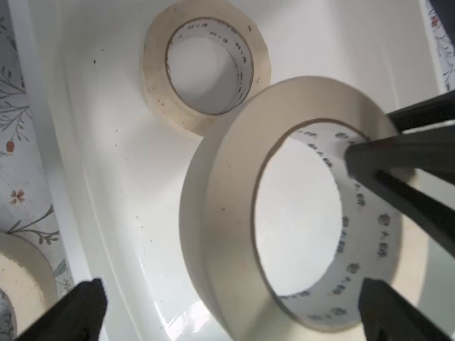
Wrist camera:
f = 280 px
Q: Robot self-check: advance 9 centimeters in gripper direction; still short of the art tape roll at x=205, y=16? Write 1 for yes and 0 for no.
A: 1
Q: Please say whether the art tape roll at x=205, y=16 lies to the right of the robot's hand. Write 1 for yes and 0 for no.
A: 0
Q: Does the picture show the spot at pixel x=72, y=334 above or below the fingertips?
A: below
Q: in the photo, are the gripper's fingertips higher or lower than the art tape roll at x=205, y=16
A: lower
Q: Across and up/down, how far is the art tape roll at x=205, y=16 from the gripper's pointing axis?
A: left 2.0 centimeters, up 6.4 centimeters
